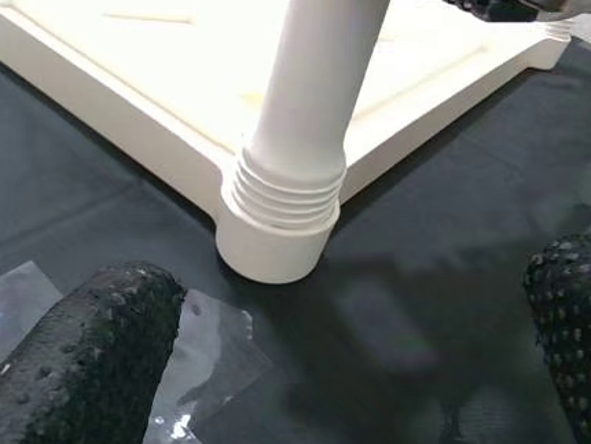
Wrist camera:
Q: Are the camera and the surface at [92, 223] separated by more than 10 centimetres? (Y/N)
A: Y
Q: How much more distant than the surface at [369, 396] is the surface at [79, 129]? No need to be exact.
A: approx. 10 centimetres
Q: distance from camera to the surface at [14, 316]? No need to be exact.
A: approx. 22 centimetres
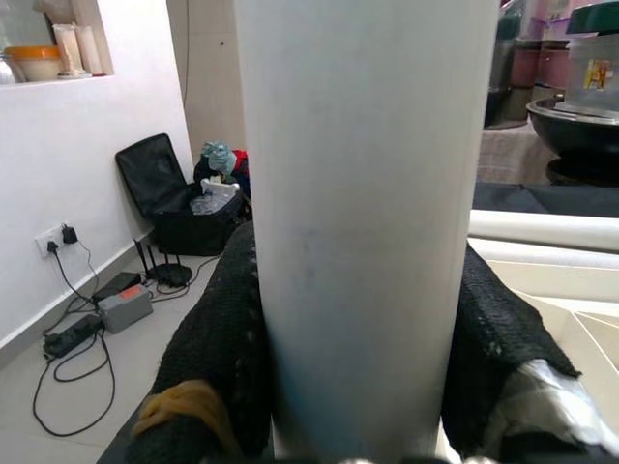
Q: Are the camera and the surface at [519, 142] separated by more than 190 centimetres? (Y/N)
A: N
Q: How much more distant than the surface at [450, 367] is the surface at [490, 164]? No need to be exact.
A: approx. 94 centimetres
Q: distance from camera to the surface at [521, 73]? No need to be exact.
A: approx. 99 centimetres
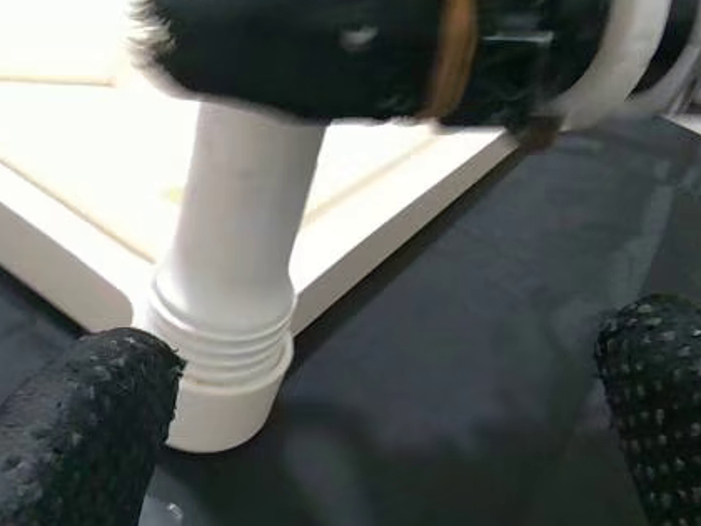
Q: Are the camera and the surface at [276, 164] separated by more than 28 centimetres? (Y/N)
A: N
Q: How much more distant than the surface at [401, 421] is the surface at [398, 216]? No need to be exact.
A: approx. 8 centimetres
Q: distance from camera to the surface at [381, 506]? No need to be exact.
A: approx. 23 centimetres
